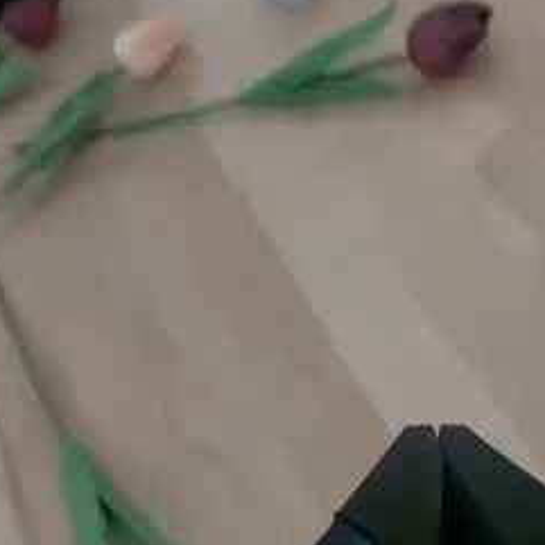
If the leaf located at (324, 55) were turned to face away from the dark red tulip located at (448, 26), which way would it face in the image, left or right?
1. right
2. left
2
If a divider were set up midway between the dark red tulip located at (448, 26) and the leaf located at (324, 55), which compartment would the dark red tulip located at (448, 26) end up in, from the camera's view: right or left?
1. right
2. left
1
